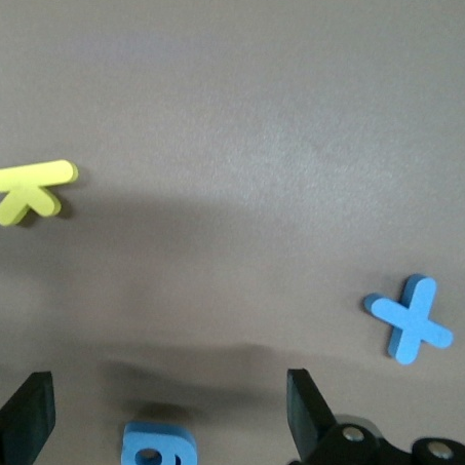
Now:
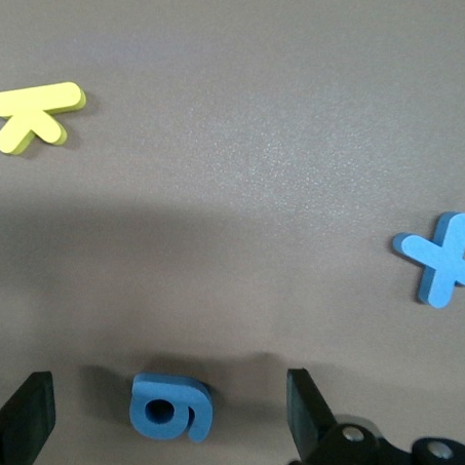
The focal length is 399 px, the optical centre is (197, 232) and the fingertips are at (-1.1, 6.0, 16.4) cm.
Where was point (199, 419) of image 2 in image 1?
out of view
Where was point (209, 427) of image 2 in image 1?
out of view
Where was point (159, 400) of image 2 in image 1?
[148, 449]
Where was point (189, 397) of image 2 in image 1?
[176, 446]
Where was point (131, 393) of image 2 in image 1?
[122, 441]
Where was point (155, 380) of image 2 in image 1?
[145, 430]
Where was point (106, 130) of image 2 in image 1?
[97, 200]
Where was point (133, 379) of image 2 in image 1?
[124, 428]
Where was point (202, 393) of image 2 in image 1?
[188, 442]
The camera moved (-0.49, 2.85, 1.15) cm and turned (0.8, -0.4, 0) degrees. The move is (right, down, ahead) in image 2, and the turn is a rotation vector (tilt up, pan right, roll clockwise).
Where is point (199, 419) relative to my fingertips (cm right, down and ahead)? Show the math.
Same point in image 1: out of view, so can't triangulate
Depth by eye ≈ 15.4 cm
Right of the camera = (x - centre x) × depth / focal length = (199 - 197) × 15.4 / 399 = 0.1 cm
Down from the camera = (y - centre y) × depth / focal length = (419 - 232) × 15.4 / 399 = 7.2 cm
Offset = (right, down, depth) - fingertips = (0.1, 7.2, 15.4) - (-1.1, 6.0, 16.4) = (1.2, 1.2, -1.0) cm
If I closed now, would that point be between the fingertips? maybe
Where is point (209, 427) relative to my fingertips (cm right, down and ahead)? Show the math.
Same point in image 1: out of view, so can't triangulate
Depth by eye ≈ 15.5 cm
Right of the camera = (x - centre x) × depth / focal length = (209 - 197) × 15.5 / 399 = 0.5 cm
Down from the camera = (y - centre y) × depth / focal length = (427 - 232) × 15.5 / 399 = 7.6 cm
Offset = (right, down, depth) - fingertips = (0.5, 7.6, 15.5) - (-1.1, 6.0, 16.4) = (1.6, 1.6, -0.9) cm
If I closed now, would that point be between the fingertips? maybe
